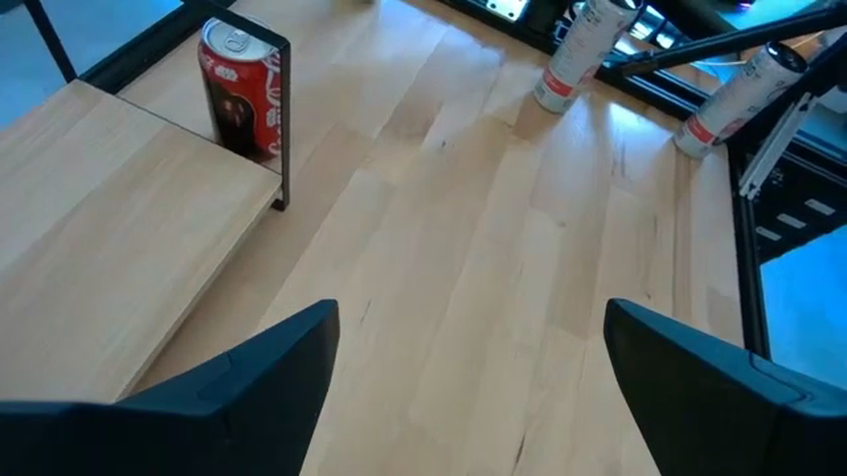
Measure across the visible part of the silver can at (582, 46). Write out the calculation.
True size ≈ 5.1 cm
Edge pixels: (566, 35), (601, 60)
Size in the image = sqrt((601 - 566)^2 + (60 - 35)^2) = 43 px
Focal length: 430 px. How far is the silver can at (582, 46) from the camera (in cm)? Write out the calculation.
Distance from the camera = focal length * true size / size in the image = 430 * 5.1 / 43 = 51.0 cm
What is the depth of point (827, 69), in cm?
54.8
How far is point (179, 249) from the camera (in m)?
0.32
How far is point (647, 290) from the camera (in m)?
0.48
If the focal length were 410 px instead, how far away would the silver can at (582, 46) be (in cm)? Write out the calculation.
Distance from the camera = focal length * true size / size in the image = 410 * 5.1 / 43 = 48.6 cm
